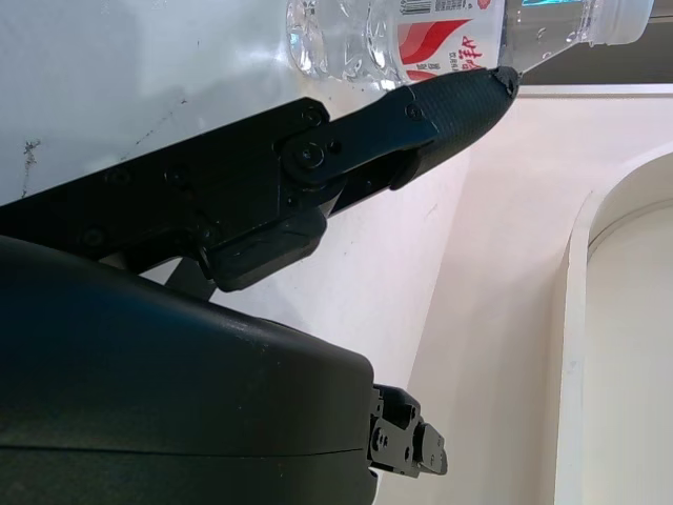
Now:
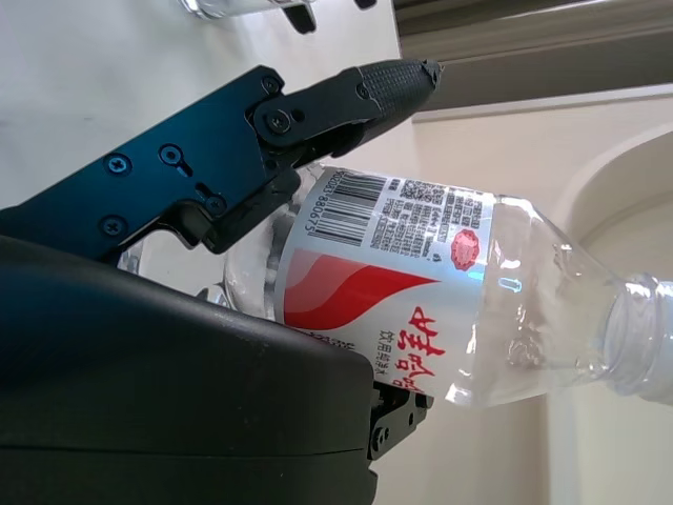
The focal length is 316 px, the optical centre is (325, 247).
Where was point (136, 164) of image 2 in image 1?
on the gripper
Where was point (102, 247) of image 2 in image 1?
on the gripper
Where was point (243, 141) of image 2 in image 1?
moved
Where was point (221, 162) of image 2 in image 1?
moved
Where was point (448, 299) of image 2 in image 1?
out of view
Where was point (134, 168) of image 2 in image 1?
on the gripper
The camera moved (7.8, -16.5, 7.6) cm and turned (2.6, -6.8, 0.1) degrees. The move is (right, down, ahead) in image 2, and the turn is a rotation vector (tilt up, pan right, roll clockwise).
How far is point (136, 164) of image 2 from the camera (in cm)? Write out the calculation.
Match in image 1: it moves with the camera, so can't triangulate
Depth by eye ≈ 6.6 cm
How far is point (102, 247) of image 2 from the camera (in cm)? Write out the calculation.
Match in image 1: it moves with the camera, so can't triangulate
Depth by eye ≈ 6.2 cm
